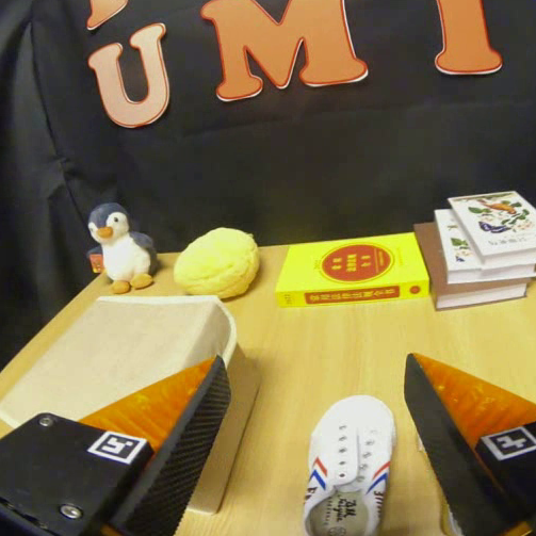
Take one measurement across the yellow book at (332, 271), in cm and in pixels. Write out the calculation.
Actual size ≈ 25.7 cm
Opposite edges: (280, 276), (423, 264)
Size in pixels = sqrt((423 - 280)^2 + (276 - 264)^2) = 144 px
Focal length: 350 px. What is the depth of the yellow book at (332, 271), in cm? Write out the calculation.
Distance = focal length * actual size / size in pixels = 350 * 25.7 / 144 = 62.5 cm
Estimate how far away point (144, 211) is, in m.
1.023
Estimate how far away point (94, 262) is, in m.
0.726
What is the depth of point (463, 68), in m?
0.679
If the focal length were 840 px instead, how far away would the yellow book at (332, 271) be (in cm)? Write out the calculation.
Distance = focal length * actual size / size in pixels = 840 * 25.7 / 144 = 149.9 cm
